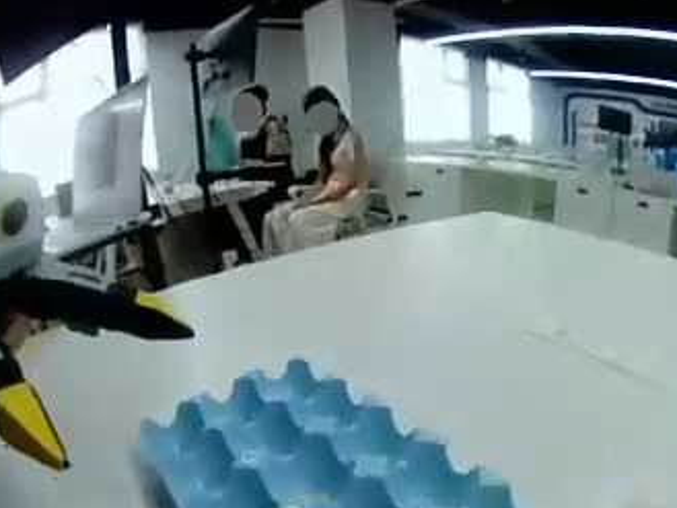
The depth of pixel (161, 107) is 4278mm.
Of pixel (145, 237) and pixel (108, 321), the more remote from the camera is pixel (145, 237).
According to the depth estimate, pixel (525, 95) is 6195mm from the camera.
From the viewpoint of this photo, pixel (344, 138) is 2347mm away.
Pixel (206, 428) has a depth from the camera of 251mm.
